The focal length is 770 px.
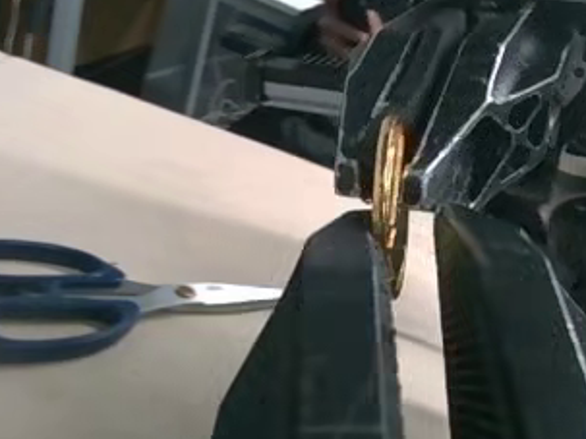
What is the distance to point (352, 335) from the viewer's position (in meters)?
0.07

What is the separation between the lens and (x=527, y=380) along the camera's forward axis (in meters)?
0.06

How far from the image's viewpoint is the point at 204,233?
0.47 meters

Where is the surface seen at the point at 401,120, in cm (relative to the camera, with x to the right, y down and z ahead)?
(1.6, -1.4, 11.1)

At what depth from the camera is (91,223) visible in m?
0.44

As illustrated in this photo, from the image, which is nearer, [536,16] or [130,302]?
[536,16]

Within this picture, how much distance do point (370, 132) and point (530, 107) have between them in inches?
1.98

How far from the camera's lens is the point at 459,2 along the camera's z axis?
0.492ft

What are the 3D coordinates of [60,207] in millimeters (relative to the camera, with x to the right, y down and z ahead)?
(-131, -7, 441)

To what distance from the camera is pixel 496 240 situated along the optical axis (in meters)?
0.08

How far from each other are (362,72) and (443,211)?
5.5 centimetres

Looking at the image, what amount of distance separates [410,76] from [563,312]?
0.210ft

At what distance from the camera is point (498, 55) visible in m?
0.13

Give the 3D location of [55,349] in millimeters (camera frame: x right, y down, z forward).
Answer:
(-100, 54, 330)

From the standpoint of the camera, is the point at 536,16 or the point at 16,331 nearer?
the point at 536,16

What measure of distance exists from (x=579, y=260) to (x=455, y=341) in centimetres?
27.4

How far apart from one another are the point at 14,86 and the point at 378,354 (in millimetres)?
552

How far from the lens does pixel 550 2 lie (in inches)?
5.72

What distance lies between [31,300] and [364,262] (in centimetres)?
29.7

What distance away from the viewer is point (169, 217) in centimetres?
47.0
